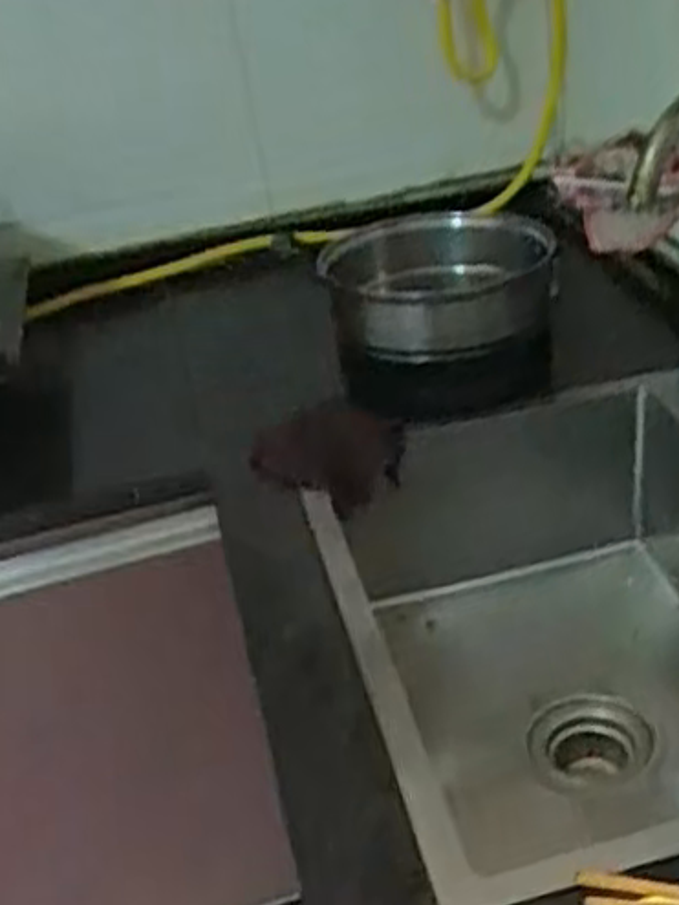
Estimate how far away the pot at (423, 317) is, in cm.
121.4
